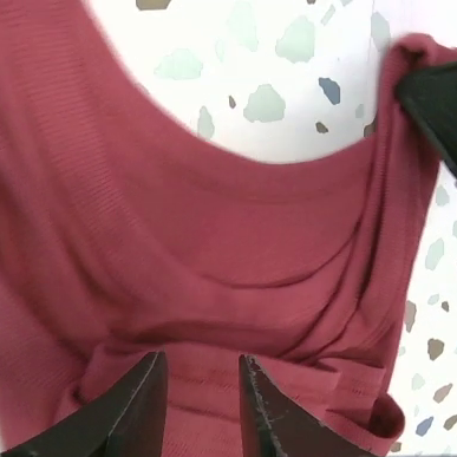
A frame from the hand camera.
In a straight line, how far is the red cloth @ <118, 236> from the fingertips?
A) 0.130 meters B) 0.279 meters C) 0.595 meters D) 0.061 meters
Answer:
D
